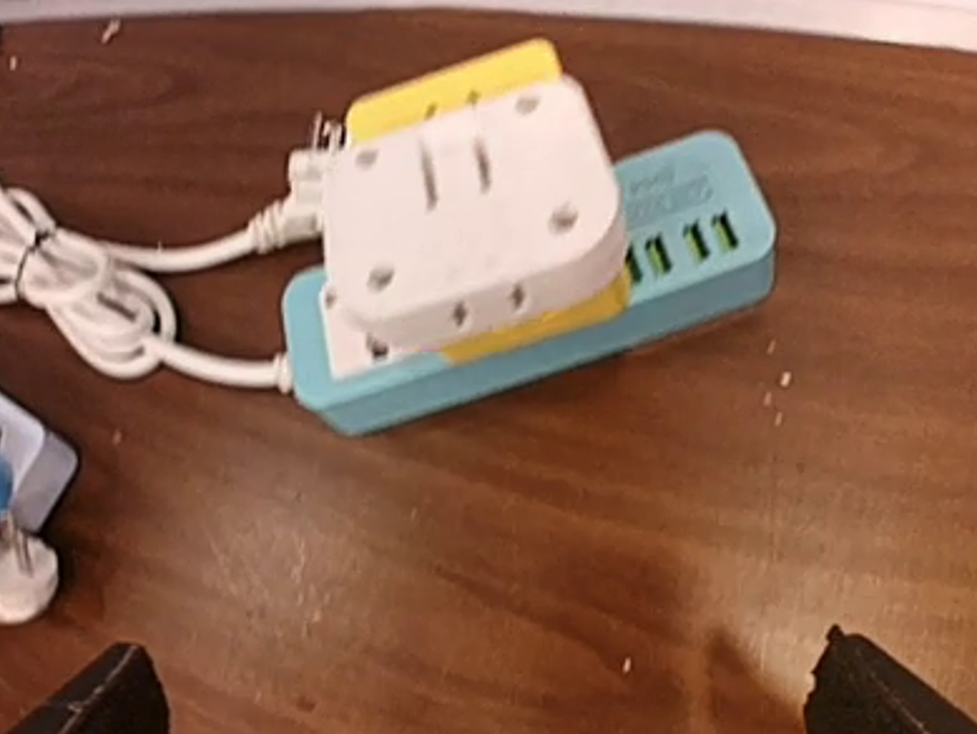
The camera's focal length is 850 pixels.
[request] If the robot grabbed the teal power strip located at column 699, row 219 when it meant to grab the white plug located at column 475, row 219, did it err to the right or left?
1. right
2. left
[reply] 1
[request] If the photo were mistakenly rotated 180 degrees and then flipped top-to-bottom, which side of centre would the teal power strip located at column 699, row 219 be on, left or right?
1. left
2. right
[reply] 1
